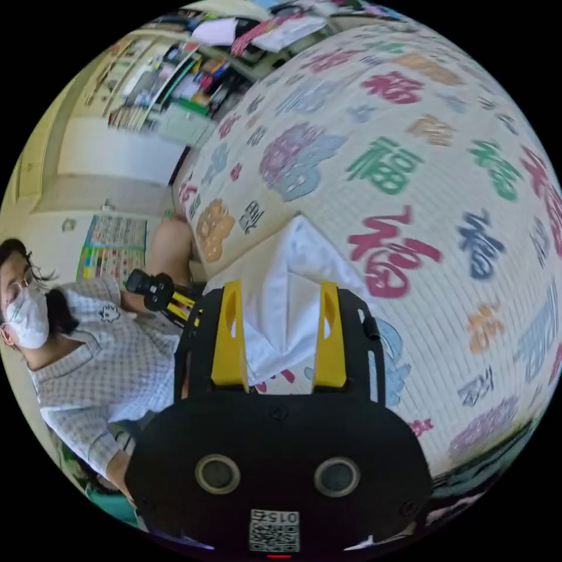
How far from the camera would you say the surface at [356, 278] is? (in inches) 8.9
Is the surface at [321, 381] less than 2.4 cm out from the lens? Nope.
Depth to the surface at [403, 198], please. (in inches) 6.8
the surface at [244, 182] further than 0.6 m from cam Nope.
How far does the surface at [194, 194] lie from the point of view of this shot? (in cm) 52.5
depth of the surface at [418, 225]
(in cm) 16.7
